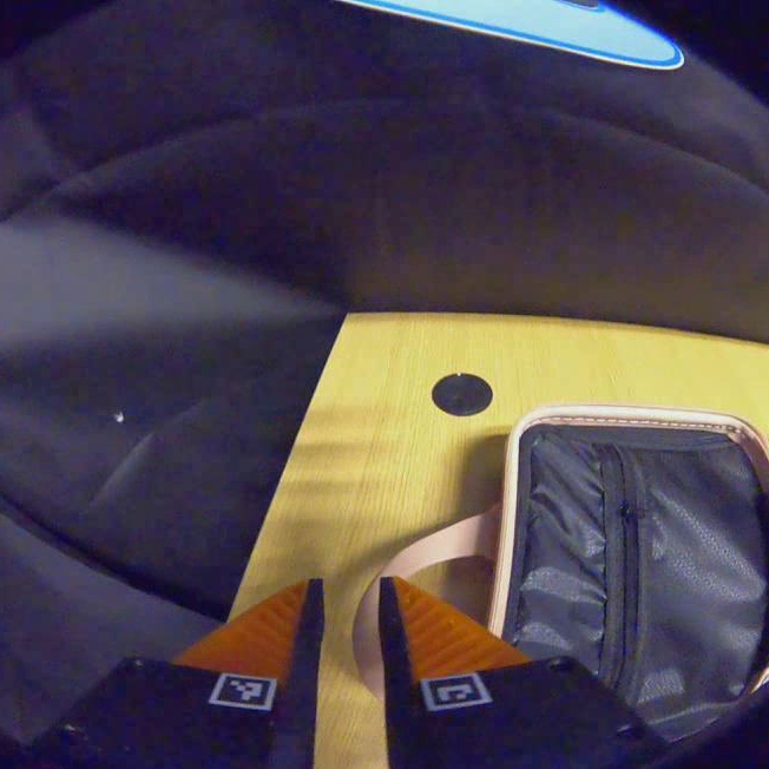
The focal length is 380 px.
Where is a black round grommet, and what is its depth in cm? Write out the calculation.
Pixel: (460, 394)
Edges: (432, 395), (492, 395)
Size in the image = 492 - 432 = 60 px
True size: about 5.8 cm
Depth = focal length * true size / size in the image = 380 * 5.8 / 60 = 36.7 cm
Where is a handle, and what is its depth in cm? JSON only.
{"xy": [411, 558], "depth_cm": 21.6}
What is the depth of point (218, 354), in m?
0.41
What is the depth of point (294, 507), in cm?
29.8
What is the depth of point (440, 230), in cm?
28.1
